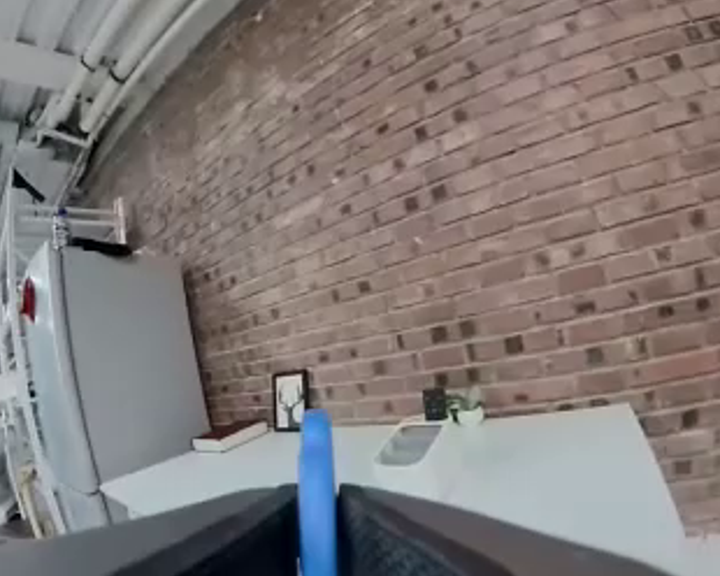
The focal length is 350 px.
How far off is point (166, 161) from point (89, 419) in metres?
1.306

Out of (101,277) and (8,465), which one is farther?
(8,465)

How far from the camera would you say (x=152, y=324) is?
1210 millimetres

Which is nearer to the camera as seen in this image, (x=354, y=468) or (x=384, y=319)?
(x=354, y=468)

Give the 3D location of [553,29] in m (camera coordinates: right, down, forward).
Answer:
(0.510, -0.666, 0.754)

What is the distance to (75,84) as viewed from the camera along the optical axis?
53.83 inches

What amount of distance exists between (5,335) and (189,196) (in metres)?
1.518

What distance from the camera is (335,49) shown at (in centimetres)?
108.3

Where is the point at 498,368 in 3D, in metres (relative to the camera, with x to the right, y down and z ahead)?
(0.346, 0.195, 0.842)

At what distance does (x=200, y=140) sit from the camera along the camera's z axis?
4.745ft

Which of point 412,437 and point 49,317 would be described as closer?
point 412,437

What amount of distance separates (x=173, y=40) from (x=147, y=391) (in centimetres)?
174.9

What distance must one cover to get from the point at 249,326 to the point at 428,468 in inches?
38.18

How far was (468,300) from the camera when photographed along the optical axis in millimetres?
882

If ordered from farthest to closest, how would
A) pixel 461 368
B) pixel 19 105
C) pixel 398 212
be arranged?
1. pixel 19 105
2. pixel 398 212
3. pixel 461 368

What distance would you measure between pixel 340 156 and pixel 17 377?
1.626 metres

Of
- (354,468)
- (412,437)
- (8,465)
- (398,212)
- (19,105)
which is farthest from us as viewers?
(19,105)

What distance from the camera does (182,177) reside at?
151.7 centimetres

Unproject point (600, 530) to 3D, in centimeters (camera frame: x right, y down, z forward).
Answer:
(29.0, 27.4, 32.0)

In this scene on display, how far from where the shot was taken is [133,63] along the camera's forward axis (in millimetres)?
1405

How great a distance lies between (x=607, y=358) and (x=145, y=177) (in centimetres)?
217.2

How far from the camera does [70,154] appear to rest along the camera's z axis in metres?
1.940

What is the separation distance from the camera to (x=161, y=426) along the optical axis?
1.125 m
